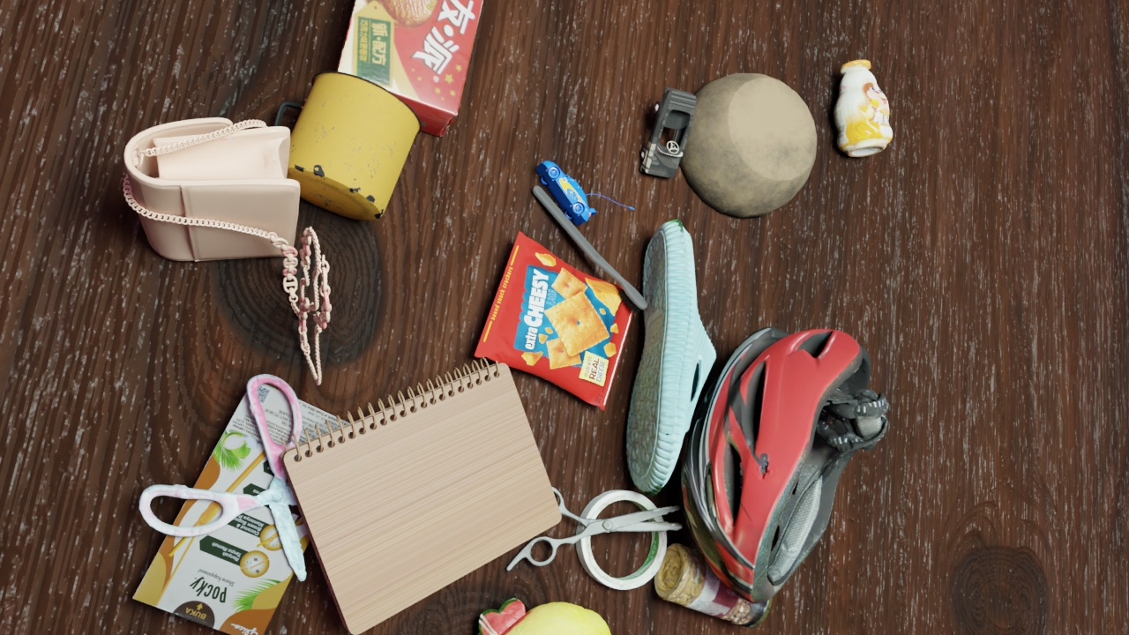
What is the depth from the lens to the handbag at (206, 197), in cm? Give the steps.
Edge pixels: (238, 121), (317, 384)
Actual size across the view ≈ 20.6 cm
Size in pixels = √((317 − 238)² + (384 − 121)²) = 275 px
Focal length ≈ 810 px
Distance from the camera = focal length × actual size ÷ size in pixels = 810 × 20.6 ÷ 275 = 60.7 cm
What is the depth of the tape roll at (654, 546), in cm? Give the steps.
Edge pixels: (620, 490), (620, 590)
Actual size across the view ≈ 9.9 cm
Size in pixels = 590 − 490 = 100 px
Distance from the camera = focal length × actual size ÷ size in pixels = 810 × 9.9 ÷ 100 = 80.2 cm
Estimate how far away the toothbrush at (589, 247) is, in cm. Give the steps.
Edge pixels: (532, 187), (645, 309)
Actual size across the view ≈ 16.7 cm
Size in pixels = √((645 − 532)² + (309 − 187)²) = 166 px
Distance from the camera = focal length × actual size ÷ size in pixels = 810 × 16.7 ÷ 166 = 81.5 cm
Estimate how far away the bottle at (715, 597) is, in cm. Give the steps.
Edge pixels: (660, 566), (767, 615)
Actual size across the view ≈ 11.7 cm
Size in pixels = √((767 − 660)² + (615 − 566)²) = 118 px
Distance from the camera = focal length × actual size ÷ size in pixels = 810 × 11.7 ÷ 118 = 80.3 cm
